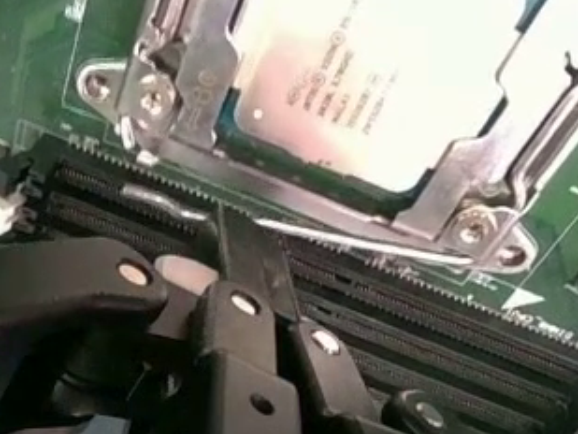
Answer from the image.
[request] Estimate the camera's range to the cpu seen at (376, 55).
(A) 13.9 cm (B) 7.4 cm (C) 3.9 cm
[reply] (A) 13.9 cm
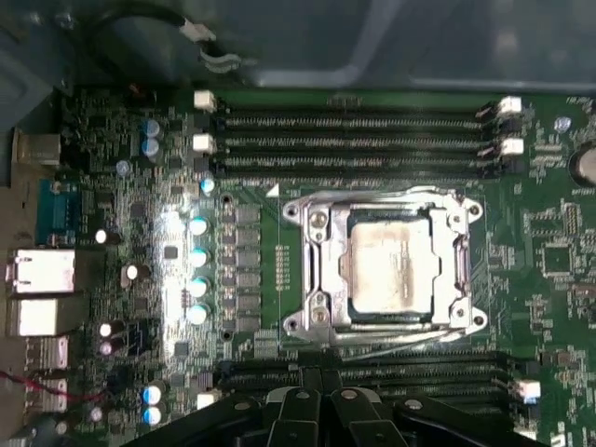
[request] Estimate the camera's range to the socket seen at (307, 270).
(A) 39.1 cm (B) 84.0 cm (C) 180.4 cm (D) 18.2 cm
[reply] (D) 18.2 cm
